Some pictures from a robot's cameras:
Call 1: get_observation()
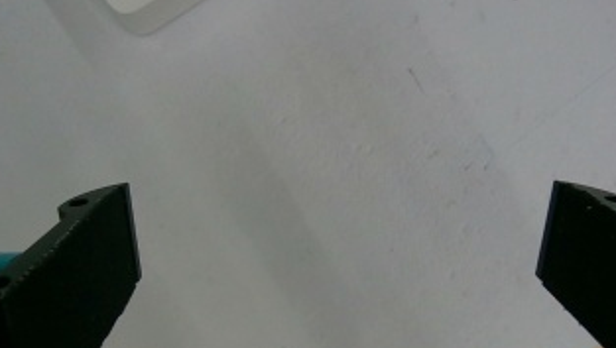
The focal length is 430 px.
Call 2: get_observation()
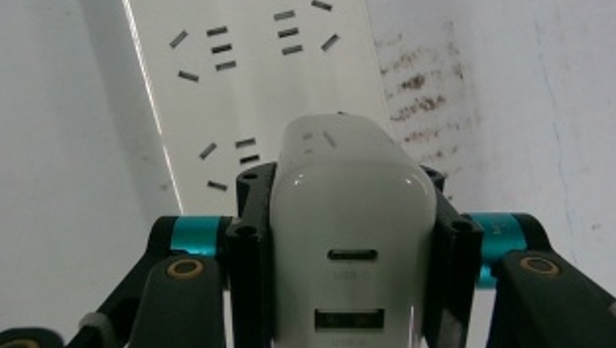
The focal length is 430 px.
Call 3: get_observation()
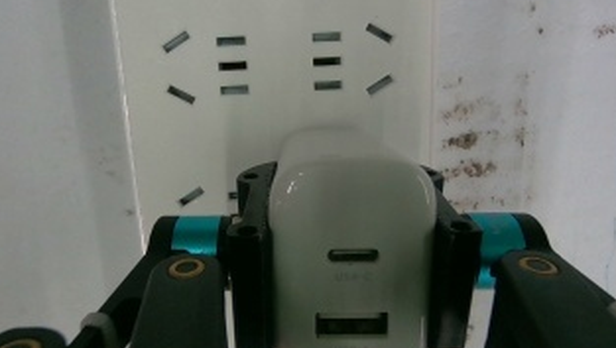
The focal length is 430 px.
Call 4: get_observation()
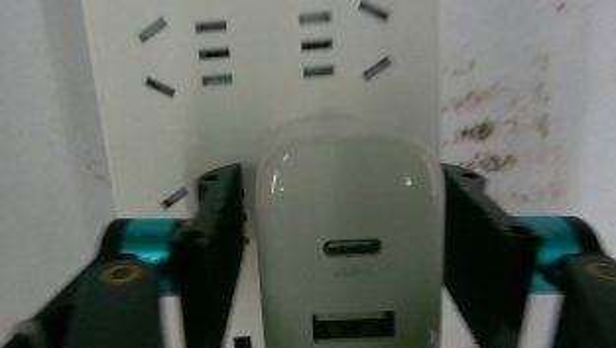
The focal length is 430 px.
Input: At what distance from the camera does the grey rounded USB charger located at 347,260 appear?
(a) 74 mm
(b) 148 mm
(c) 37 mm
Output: a
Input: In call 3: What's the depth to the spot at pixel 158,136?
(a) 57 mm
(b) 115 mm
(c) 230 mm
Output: b
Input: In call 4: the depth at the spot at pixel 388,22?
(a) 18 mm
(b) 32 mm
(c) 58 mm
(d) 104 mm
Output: d
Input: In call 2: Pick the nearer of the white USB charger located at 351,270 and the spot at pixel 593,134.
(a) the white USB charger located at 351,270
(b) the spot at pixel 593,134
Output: a
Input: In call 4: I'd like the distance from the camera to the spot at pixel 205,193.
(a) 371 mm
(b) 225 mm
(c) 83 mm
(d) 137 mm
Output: c
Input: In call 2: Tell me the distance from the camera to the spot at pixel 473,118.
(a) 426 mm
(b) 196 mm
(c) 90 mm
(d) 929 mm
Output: b
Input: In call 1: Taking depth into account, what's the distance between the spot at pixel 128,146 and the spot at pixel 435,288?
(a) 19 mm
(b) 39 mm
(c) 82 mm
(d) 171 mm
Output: d
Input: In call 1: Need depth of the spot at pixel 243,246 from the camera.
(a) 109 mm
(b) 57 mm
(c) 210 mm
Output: c
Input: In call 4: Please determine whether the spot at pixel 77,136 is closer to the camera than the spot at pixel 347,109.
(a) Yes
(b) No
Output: b
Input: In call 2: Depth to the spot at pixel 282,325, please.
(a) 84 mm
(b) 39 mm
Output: a
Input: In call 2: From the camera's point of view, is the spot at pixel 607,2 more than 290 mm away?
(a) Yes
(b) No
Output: b
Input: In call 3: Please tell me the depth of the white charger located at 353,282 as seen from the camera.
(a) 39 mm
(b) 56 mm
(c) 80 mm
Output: c
